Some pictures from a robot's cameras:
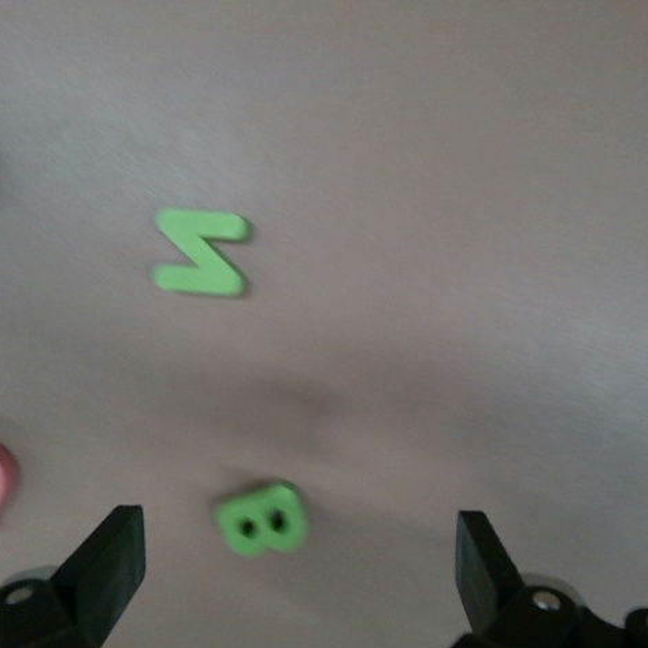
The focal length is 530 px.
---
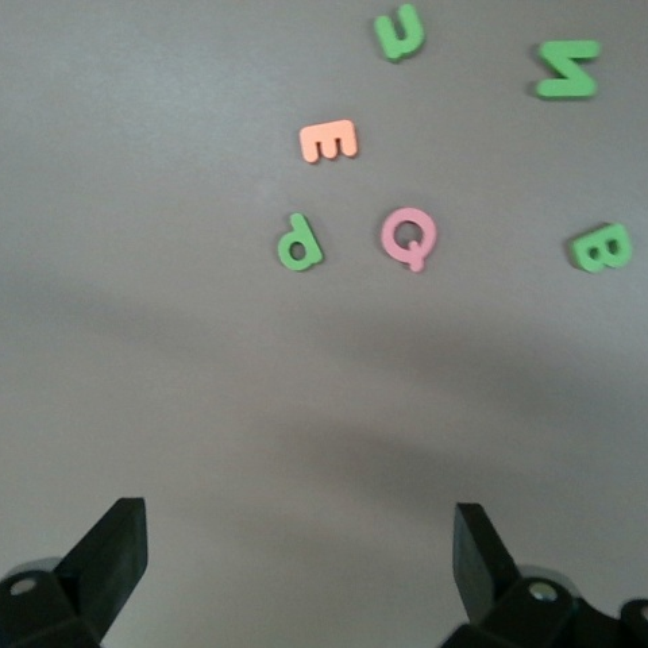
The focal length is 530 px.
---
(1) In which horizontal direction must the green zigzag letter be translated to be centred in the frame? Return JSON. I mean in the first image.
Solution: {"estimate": "right"}
